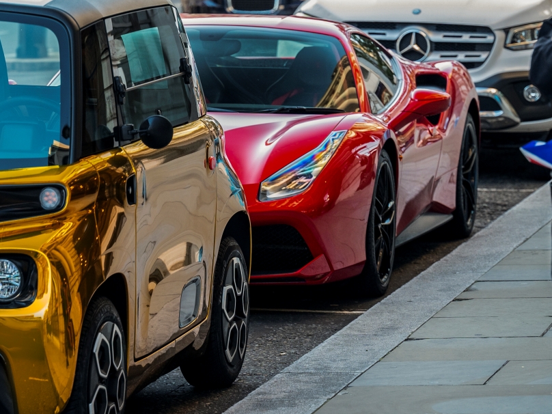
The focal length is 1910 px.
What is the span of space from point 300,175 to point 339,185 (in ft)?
0.65

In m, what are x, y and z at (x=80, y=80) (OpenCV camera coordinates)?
(-0.65, -0.42, 6.28)

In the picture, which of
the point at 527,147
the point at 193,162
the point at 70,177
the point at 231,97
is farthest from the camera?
the point at 231,97

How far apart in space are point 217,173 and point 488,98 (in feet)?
23.4

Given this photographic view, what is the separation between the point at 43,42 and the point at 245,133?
3101mm

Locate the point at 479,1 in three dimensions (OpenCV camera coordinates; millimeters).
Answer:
(1561, -1578, 14737)

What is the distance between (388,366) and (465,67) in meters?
6.78

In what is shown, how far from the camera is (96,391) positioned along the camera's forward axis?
6073 mm

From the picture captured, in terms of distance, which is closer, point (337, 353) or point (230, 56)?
point (337, 353)

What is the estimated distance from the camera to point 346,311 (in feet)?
30.5

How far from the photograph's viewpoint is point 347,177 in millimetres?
9166

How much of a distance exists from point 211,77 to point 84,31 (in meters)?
3.85

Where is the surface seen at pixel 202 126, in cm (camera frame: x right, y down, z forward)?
(-28, -31, 733)

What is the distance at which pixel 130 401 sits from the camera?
743cm

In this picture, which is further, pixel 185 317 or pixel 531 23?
pixel 531 23

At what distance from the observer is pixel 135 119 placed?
667 centimetres

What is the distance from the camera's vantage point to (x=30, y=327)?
18.9 ft

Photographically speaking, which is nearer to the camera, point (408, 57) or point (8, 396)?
point (8, 396)

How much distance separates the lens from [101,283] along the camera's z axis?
6051 mm

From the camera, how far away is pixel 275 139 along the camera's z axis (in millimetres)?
9272

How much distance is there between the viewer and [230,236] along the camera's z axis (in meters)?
7.62

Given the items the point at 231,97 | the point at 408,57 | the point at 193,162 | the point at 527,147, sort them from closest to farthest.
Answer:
the point at 527,147, the point at 193,162, the point at 231,97, the point at 408,57

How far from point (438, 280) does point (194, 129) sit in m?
2.84
